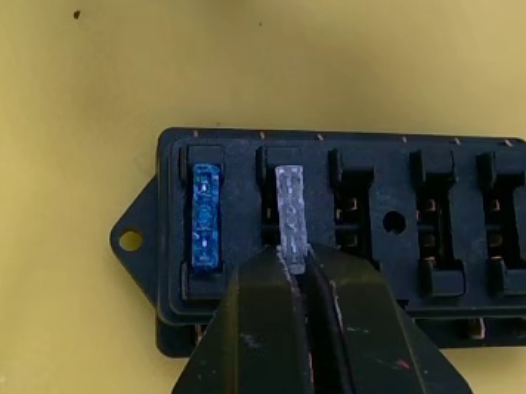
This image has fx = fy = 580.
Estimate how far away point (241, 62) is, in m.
0.147
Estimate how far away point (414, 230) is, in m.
0.119
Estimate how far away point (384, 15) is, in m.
0.157
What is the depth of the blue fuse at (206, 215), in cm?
11.2
